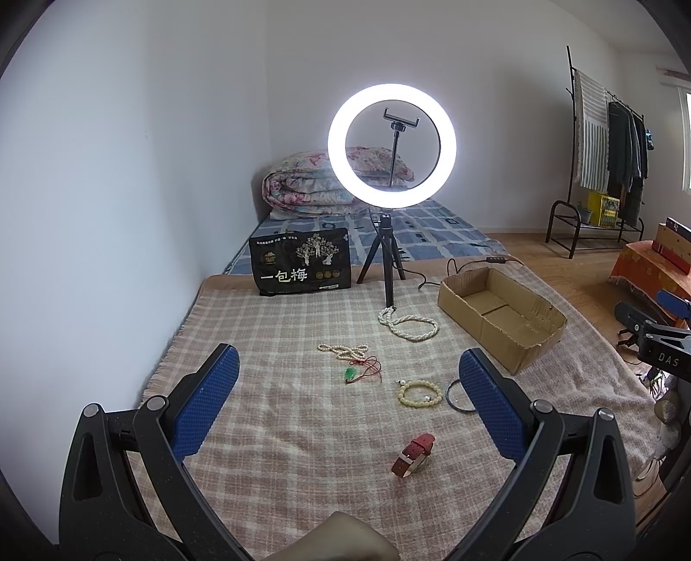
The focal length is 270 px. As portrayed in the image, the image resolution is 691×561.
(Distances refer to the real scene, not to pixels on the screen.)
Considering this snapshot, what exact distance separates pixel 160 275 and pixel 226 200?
18.90 inches

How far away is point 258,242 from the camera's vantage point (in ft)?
1.949

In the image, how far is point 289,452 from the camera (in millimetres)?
285

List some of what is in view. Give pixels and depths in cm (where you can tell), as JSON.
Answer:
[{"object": "cream bead bracelet", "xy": [419, 393]}, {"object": "thin pearl strand", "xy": [343, 349]}, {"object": "tripod", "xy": [386, 234], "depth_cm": 57.4}, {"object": "red-strap watch", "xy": [413, 455], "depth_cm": 23.5}, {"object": "black printed bag", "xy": [300, 267], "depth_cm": 62.0}, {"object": "checked blanket", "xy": [281, 432], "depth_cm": 31.4}]

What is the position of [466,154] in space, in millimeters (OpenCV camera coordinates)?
(856, -845, 1630)

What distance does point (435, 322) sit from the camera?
0.511 m

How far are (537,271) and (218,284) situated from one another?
166.7cm

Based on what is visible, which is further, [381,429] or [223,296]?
[223,296]

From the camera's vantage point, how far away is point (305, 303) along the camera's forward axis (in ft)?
1.974

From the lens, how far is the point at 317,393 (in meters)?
0.377

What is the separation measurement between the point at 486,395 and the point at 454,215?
4.414ft

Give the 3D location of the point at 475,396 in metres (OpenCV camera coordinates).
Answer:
(0.051, 0.049, 0.089)

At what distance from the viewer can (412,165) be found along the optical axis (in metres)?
1.665

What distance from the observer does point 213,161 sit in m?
0.737

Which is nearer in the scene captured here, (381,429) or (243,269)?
(381,429)

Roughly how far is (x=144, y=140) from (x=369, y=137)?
1.450 metres

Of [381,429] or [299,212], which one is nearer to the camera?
[381,429]

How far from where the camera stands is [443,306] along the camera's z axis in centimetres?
54.2
